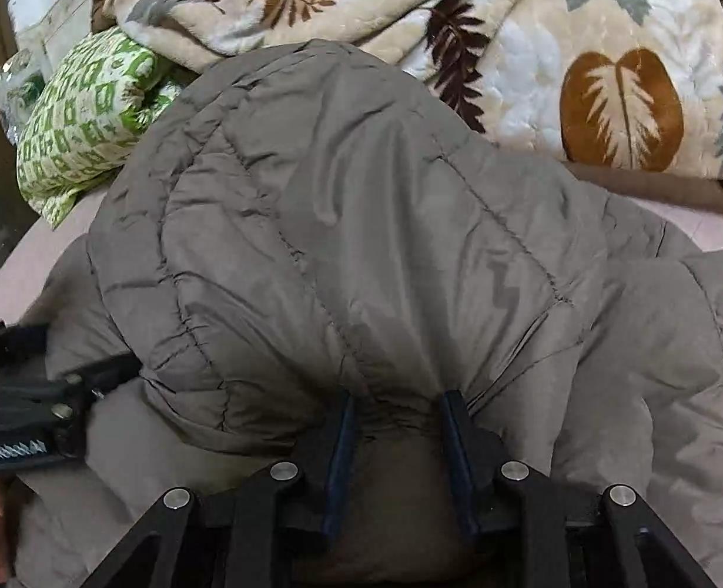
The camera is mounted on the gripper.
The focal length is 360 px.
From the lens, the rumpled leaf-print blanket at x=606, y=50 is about 8 in away.
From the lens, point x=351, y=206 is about 5 in away.
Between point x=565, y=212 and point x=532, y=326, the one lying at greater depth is point x=565, y=212.
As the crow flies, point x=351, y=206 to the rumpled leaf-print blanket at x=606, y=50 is 11 in.
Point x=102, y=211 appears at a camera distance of 5 in.
